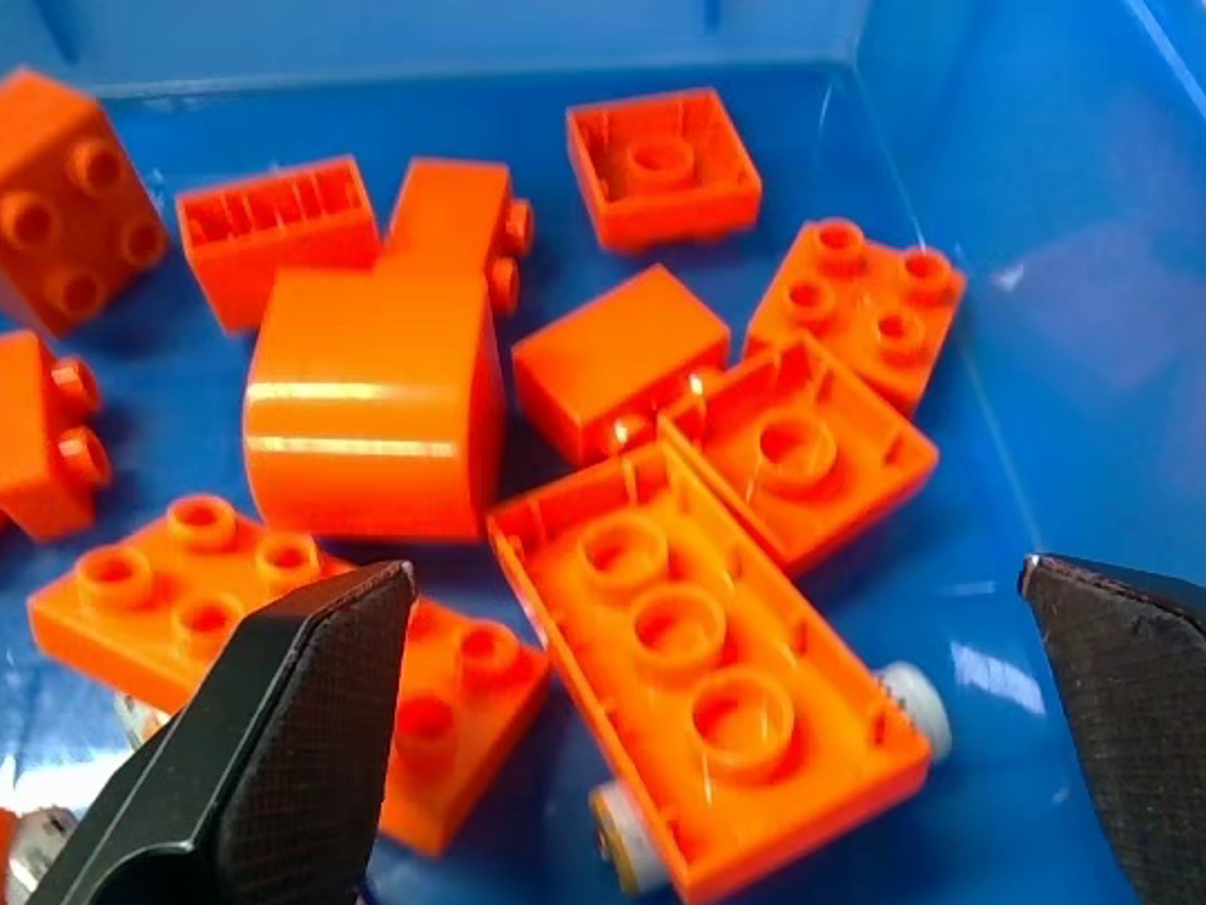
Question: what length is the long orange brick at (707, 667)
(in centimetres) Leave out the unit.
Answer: 5.9

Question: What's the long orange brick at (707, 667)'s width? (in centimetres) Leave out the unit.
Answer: 3.1

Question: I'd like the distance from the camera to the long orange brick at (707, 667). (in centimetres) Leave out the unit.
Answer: 11.1

